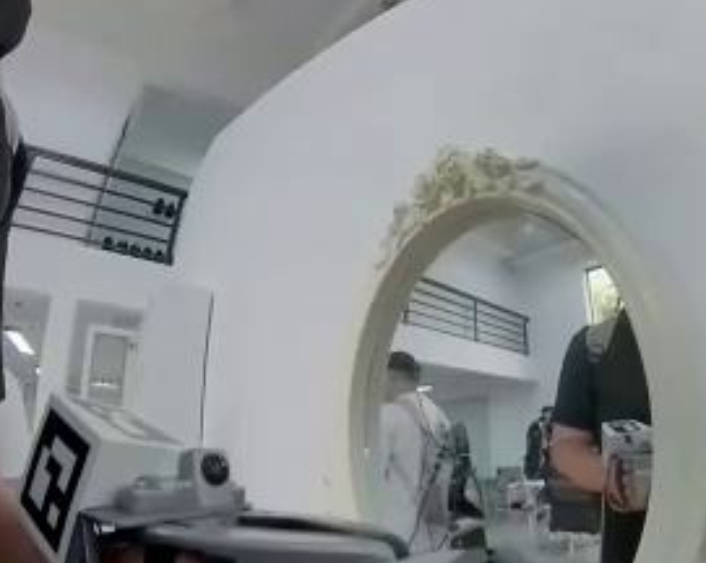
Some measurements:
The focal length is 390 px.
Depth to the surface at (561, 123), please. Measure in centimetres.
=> 44.5 cm
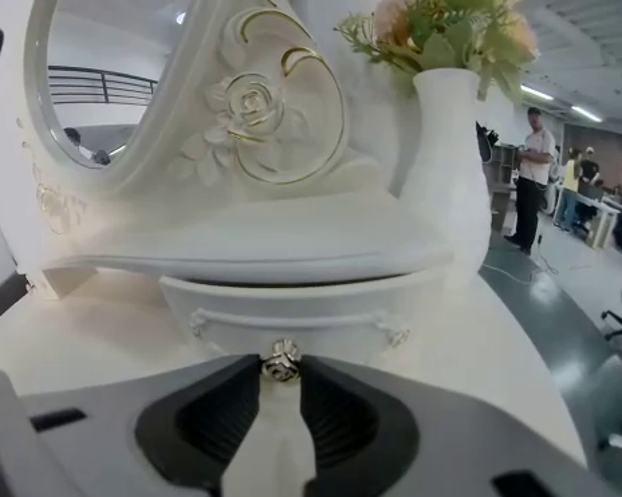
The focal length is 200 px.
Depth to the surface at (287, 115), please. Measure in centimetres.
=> 17.4 cm
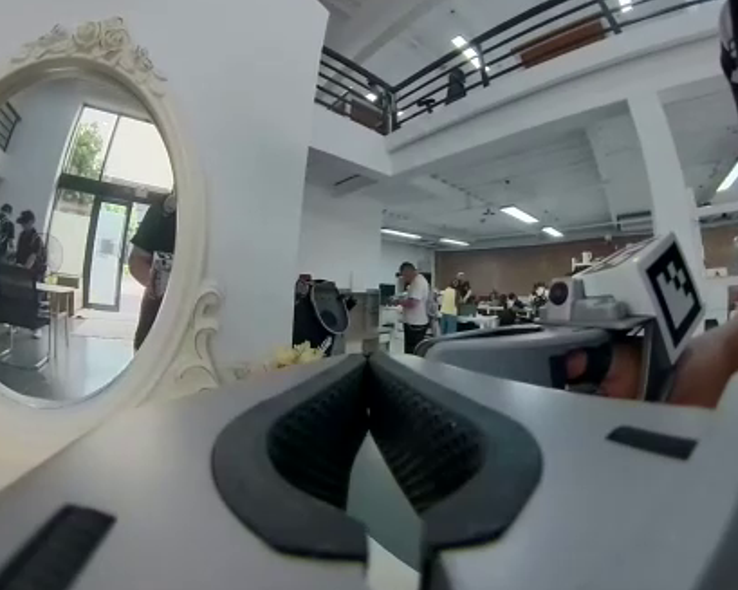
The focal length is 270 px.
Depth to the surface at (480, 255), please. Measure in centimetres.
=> 488.5 cm
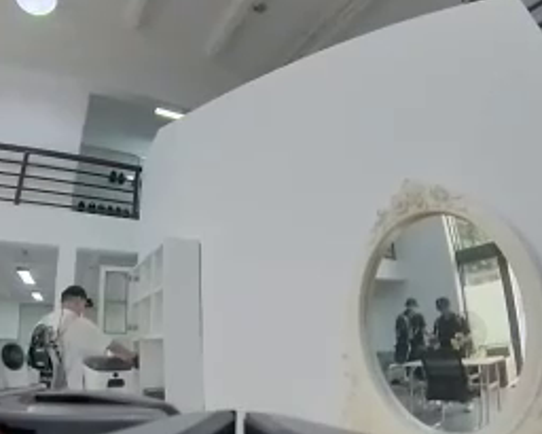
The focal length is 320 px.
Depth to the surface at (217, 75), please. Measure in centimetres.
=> 560.1 cm
